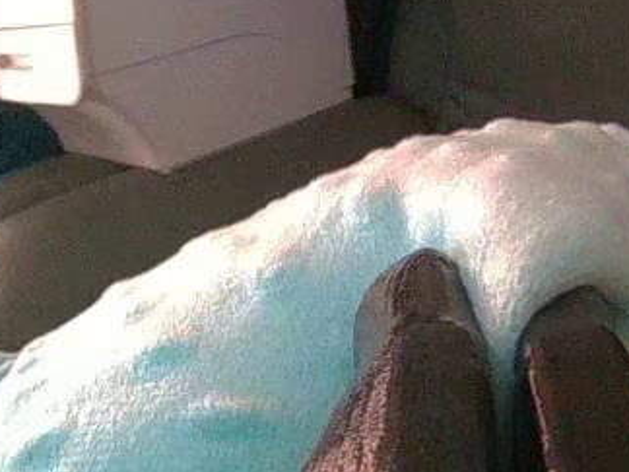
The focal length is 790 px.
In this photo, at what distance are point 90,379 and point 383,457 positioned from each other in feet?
0.21

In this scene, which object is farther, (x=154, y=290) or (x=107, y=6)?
(x=107, y=6)

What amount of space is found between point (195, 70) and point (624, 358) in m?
0.94

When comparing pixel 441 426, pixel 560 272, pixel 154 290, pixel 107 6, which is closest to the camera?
pixel 441 426

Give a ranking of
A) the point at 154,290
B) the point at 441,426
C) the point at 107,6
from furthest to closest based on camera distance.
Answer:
1. the point at 107,6
2. the point at 154,290
3. the point at 441,426

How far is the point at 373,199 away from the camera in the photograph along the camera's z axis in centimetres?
13.0

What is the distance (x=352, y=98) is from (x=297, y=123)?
11.5 centimetres

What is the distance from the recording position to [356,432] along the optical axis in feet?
0.22

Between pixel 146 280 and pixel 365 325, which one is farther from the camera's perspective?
pixel 146 280

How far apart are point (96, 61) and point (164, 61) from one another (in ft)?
0.27

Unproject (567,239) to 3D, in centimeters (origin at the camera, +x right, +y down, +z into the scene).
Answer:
(3.0, 0.1, 9.1)

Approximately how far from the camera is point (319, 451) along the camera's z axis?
68 mm

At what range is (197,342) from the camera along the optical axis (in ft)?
0.37

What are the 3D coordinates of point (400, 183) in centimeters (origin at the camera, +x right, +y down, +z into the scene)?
(1.5, -0.9, 13.1)

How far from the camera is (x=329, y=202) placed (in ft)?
0.45

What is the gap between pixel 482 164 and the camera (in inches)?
4.71

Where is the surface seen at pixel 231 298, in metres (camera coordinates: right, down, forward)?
(-0.012, 0.010, 0.121)

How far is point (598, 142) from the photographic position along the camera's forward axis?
14.4 centimetres

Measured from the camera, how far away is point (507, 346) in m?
0.08

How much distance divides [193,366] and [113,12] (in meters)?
0.84

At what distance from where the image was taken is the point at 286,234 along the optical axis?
13.2cm

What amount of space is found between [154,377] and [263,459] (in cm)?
2.3

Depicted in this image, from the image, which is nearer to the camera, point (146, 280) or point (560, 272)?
point (560, 272)
